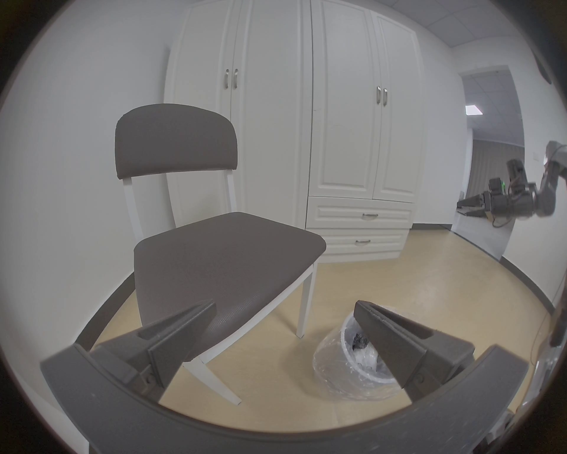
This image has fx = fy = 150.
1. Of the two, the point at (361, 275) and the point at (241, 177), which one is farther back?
It would be the point at (361, 275).
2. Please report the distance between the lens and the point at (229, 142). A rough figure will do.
Estimated at 47 centimeters.
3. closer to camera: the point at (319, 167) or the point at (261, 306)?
Should be the point at (261, 306).
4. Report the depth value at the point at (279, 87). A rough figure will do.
The depth is 57 centimeters.
